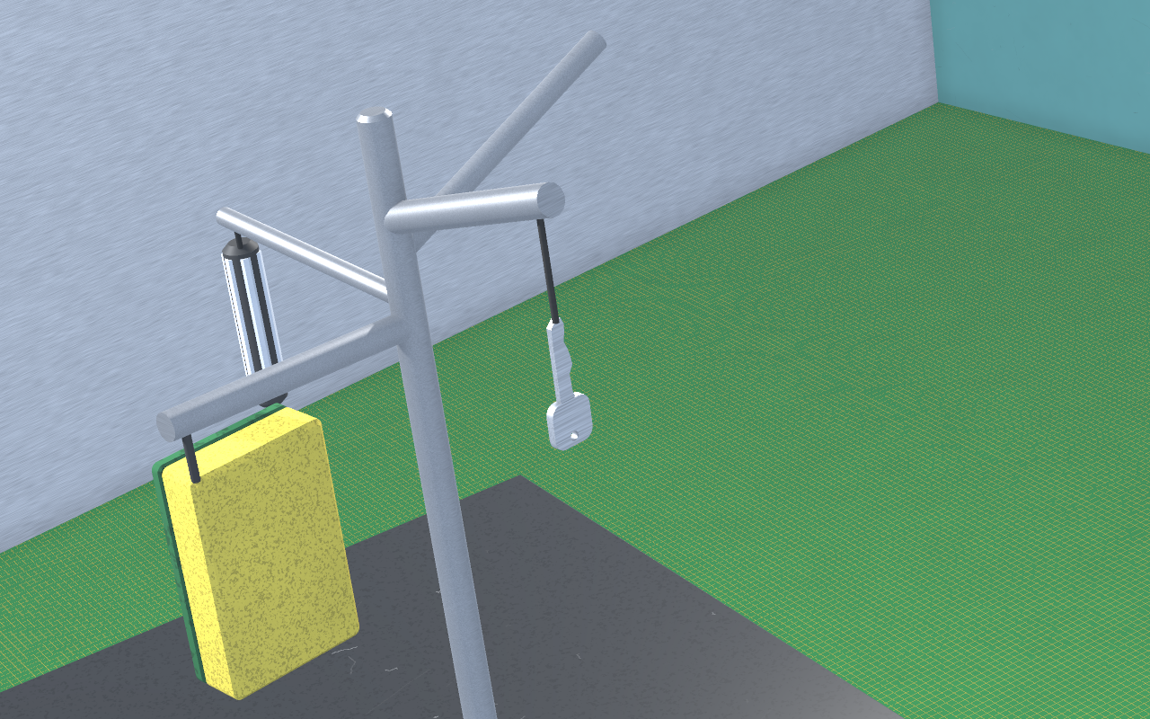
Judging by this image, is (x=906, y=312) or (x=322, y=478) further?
(x=906, y=312)

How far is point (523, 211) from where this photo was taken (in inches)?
41.83

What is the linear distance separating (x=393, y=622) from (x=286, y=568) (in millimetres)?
482

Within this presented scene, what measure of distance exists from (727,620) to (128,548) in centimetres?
214.7

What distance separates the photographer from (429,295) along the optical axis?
13.178ft

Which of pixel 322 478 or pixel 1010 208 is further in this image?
pixel 1010 208

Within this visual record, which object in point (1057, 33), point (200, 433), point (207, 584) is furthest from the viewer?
point (1057, 33)

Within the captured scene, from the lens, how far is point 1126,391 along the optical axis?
3636 millimetres

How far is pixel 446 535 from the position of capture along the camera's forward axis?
119.4 centimetres

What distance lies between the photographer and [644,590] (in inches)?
63.57

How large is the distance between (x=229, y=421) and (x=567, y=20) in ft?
2.46

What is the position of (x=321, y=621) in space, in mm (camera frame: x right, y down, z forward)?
(-102, 106, 1163)

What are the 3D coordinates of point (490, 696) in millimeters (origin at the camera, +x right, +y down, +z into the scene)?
(-36, 144, 1233)

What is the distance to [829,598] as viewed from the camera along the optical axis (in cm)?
328.1

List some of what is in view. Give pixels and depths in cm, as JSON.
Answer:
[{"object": "key", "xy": [568, 403], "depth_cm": 109.9}]

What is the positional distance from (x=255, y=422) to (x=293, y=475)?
0.088 ft

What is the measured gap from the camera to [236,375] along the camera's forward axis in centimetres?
383.1

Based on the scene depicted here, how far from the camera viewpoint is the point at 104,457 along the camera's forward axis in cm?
372.4
